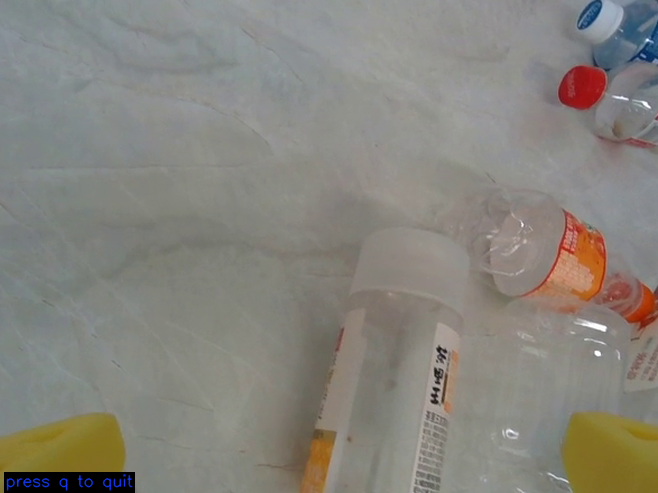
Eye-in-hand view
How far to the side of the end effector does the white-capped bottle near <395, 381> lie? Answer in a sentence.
The side-to-side move that centers the gripper on the white-capped bottle near <395, 381> is 2.4 cm to the right.
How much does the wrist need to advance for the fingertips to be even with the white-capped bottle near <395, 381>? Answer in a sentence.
Projected onto the approach axis, the distance from the fingertips to the white-capped bottle near <395, 381> comes to 8.1 cm.
